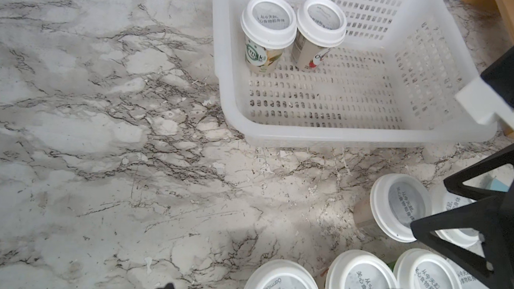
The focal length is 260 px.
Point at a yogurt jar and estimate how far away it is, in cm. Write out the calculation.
Pixel: (268, 16)
Endpoints: (244, 36), (296, 30)
Apparent size = sqrt((296 - 244)^2 + (36 - 30)^2) = 52 px
True size: about 6.5 cm
Depth = focal length * true size / apparent size = 260 * 6.5 / 52 = 32.5 cm
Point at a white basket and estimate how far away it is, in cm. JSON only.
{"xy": [376, 97], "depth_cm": 43.3}
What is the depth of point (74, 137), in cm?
29.2
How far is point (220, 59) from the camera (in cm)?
25.4
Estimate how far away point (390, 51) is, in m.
0.48
